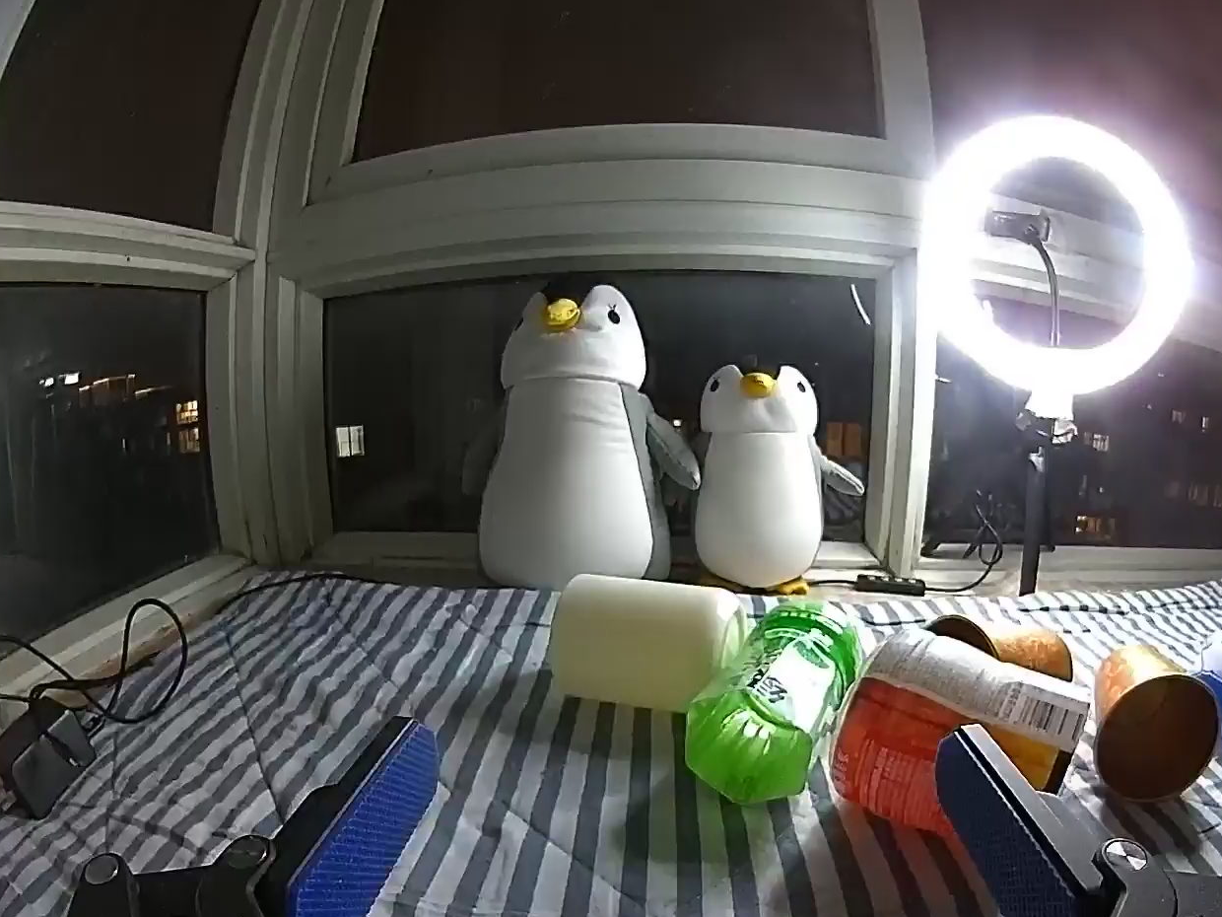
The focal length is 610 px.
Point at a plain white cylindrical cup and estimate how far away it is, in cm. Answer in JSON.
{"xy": [644, 644], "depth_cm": 31.6}
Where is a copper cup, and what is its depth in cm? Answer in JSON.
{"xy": [1032, 648], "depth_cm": 29.0}
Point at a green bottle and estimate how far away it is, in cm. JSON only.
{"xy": [759, 719], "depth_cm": 24.4}
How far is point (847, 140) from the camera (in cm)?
48.9
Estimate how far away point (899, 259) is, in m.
0.530
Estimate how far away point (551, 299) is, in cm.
48.5
